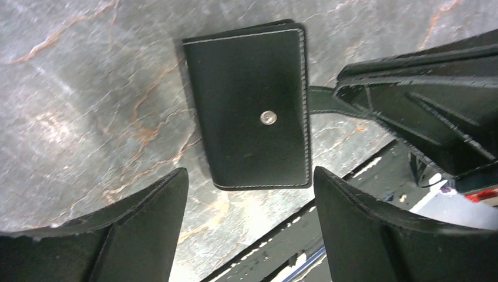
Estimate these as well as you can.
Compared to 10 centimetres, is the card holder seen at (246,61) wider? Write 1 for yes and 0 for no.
0
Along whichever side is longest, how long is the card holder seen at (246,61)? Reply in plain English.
Estimated 10.5 centimetres.
